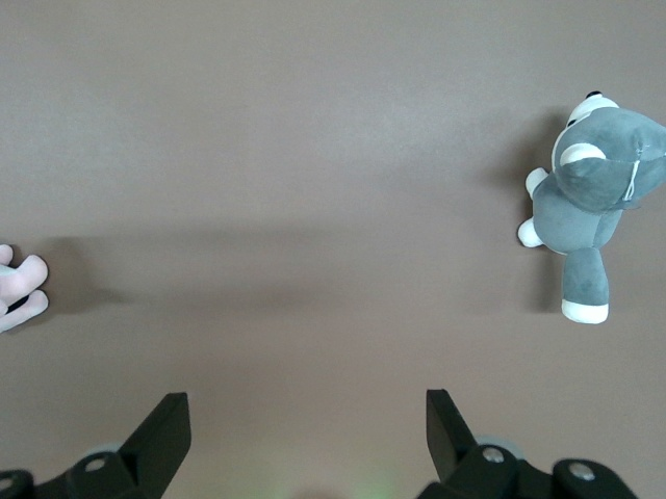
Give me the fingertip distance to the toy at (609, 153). around 427 millimeters
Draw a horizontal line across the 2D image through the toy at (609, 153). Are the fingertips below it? yes
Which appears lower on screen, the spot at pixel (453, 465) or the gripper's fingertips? the spot at pixel (453, 465)
